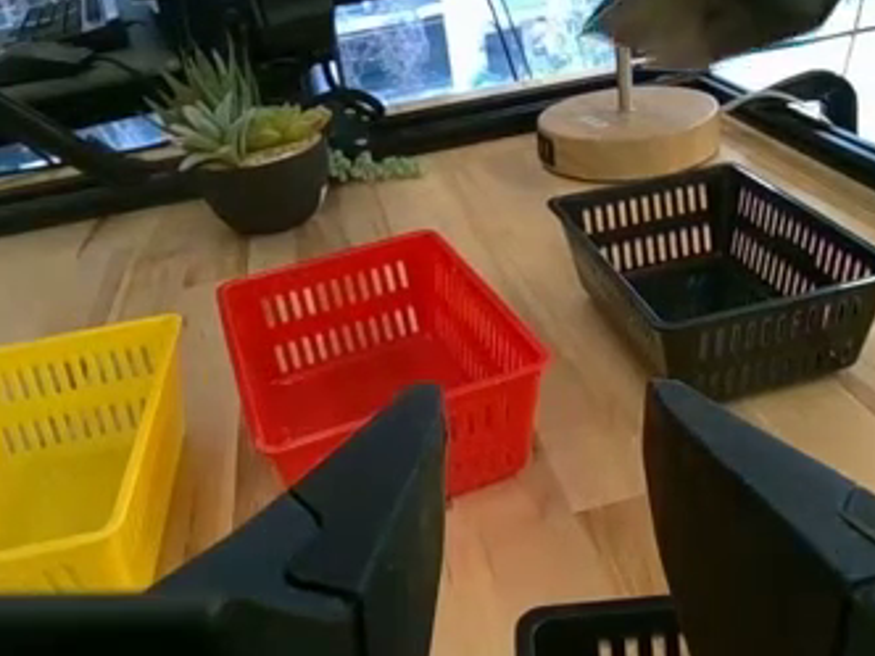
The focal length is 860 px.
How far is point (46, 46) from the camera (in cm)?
98.0
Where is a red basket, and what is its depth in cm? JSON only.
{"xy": [378, 320], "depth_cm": 44.8}
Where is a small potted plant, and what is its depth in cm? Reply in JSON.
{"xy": [254, 146], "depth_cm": 60.6}
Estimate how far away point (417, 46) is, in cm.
280.8
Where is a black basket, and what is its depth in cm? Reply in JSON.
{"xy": [733, 283], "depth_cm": 47.1}
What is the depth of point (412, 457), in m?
0.081
